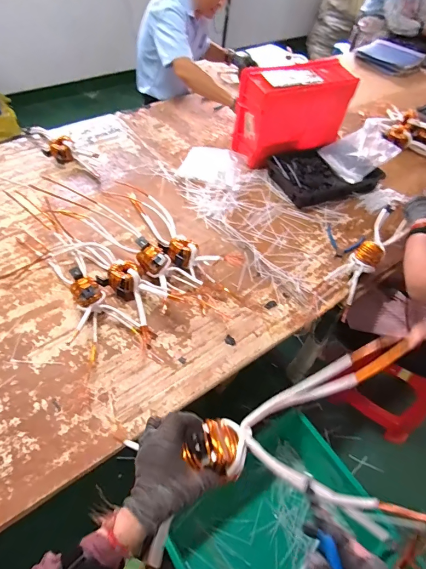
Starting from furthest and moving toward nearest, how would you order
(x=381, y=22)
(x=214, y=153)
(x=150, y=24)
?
(x=381, y=22) → (x=150, y=24) → (x=214, y=153)

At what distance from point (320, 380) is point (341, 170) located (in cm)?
103.0

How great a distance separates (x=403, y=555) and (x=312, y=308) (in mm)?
688

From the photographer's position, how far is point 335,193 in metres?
1.25

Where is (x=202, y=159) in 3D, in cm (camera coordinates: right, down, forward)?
(-3.9, -46.0, 130.9)

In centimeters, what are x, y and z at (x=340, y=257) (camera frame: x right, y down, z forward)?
(38.9, -8.1, 108.4)

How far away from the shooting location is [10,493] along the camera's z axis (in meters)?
0.66

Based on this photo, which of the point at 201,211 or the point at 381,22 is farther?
the point at 381,22

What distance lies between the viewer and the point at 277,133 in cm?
125.2

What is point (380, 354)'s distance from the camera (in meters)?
0.49

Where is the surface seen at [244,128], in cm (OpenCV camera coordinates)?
(11.1, -55.1, 126.1)

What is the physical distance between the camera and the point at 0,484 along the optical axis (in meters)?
0.67

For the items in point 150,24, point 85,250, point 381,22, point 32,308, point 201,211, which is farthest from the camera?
point 381,22

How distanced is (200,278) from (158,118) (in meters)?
0.91

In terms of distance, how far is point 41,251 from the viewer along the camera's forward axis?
1004 millimetres

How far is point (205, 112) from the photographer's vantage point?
157.7 cm

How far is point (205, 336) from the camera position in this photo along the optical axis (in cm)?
89.2

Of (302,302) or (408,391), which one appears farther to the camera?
(408,391)

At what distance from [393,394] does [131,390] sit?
39.43 inches

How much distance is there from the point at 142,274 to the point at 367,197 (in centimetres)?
83.4

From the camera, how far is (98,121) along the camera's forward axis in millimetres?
1439

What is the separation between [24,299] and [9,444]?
364 millimetres

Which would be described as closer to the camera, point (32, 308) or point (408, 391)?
point (32, 308)
